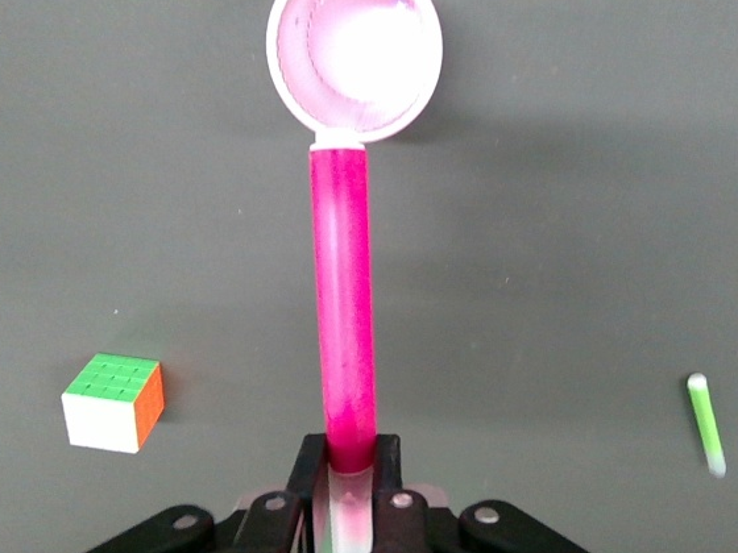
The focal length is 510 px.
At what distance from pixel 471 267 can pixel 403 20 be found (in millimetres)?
192

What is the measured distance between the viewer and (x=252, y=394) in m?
0.50

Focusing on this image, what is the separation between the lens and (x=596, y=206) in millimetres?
391

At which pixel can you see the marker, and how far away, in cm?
(345, 315), 13.4 cm

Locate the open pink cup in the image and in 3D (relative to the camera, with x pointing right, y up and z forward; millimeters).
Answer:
(356, 54), at (-8, 148, 345)

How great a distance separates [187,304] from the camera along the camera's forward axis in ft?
1.49

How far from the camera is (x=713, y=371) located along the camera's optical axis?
457 mm

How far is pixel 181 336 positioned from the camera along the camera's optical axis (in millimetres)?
470

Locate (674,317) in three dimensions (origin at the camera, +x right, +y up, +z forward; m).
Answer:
(0.265, -0.036, 0.432)

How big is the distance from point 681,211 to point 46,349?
1.863 feet

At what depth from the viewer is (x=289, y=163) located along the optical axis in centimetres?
39.0

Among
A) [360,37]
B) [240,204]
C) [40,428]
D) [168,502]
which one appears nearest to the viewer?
[360,37]

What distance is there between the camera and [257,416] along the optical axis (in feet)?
1.68

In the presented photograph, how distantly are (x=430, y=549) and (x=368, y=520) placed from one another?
55mm

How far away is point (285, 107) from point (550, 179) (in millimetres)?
203

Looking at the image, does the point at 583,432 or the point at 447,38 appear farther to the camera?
the point at 583,432

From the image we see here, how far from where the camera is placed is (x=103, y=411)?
1.440 ft

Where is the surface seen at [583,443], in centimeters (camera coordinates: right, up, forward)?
(21.8, -17.0, 50.5)

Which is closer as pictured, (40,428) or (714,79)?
(714,79)
